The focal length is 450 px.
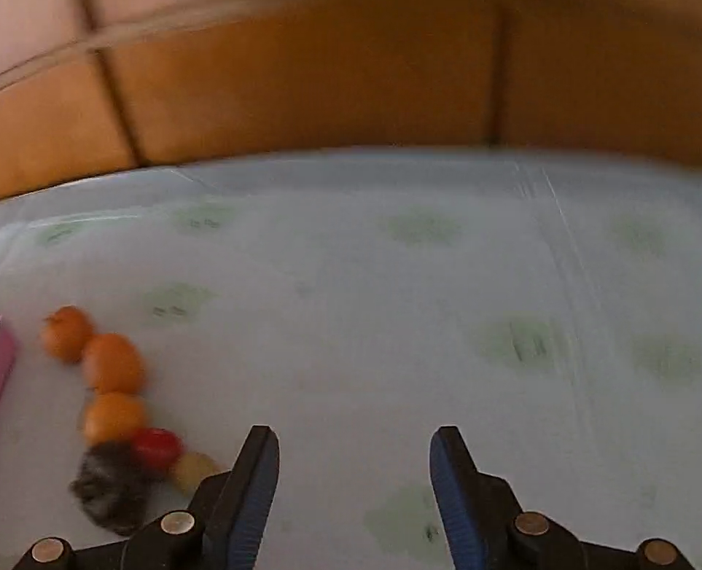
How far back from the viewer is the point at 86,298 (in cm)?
31.8

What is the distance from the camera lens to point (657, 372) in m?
0.24

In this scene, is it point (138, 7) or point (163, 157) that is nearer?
point (138, 7)

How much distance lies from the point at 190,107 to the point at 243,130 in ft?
0.21

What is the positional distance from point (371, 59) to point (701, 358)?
366mm

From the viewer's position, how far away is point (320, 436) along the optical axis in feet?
0.76

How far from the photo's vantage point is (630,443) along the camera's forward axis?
8.25 inches

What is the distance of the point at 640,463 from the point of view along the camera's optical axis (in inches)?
7.88

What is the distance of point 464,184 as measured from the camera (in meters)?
0.38

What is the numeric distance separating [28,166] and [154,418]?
1.462 ft

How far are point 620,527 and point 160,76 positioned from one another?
52.1cm

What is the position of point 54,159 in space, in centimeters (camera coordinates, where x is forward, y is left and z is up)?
(45.8, 37.1, 16.4)

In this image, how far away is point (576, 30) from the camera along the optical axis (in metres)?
0.32

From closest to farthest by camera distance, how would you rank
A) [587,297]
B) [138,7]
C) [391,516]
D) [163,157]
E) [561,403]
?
1. [391,516]
2. [561,403]
3. [587,297]
4. [138,7]
5. [163,157]

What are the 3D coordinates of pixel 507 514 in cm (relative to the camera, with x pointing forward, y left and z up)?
(7.3, -3.0, -4.3)

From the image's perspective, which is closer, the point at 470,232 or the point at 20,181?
the point at 470,232

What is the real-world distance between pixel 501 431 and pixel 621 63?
0.36 metres

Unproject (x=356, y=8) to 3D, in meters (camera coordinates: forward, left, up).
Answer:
(0.339, -0.005, 0.243)

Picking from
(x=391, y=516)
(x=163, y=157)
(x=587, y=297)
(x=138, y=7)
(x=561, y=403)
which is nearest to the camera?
(x=391, y=516)

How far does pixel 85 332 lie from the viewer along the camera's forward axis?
26.4 cm

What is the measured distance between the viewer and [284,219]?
36.3 cm

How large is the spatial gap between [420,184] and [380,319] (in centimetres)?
15.3

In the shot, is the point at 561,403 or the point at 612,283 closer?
the point at 561,403
